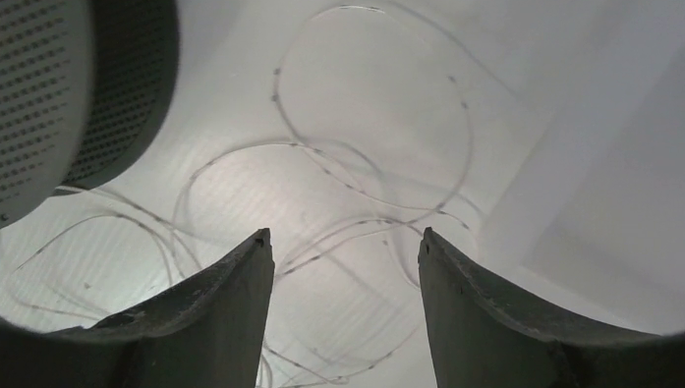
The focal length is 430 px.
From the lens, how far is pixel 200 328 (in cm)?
7.5

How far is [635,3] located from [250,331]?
206mm

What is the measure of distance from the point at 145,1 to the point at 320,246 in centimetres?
15.5

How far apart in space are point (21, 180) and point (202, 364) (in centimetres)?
15.4

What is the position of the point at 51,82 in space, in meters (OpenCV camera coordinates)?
(-0.112, -0.043, 0.163)

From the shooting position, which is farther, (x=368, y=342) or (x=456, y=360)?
(x=368, y=342)

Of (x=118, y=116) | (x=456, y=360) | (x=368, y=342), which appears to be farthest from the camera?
(x=368, y=342)

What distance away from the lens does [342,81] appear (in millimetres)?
211

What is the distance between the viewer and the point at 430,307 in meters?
0.13

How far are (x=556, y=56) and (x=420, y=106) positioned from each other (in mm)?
66

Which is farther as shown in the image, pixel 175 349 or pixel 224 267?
pixel 224 267

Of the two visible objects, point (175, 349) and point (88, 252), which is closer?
point (175, 349)

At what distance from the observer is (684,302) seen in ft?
0.72

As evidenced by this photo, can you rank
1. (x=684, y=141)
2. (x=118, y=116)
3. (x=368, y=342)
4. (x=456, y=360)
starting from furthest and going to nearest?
(x=368, y=342) → (x=118, y=116) → (x=684, y=141) → (x=456, y=360)

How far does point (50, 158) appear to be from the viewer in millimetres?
174

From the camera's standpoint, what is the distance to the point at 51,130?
0.555 ft

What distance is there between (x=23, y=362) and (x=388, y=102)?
0.19 m

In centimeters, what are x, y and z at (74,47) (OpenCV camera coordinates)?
(-9.9, -5.4, 15.7)

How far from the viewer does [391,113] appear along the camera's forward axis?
0.21m

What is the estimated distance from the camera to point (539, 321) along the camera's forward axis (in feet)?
0.24

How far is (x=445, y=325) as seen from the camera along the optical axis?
109mm

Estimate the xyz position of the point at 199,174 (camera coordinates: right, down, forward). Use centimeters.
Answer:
(-8.0, -1.1, 23.9)

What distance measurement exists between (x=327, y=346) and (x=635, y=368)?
9.35 inches
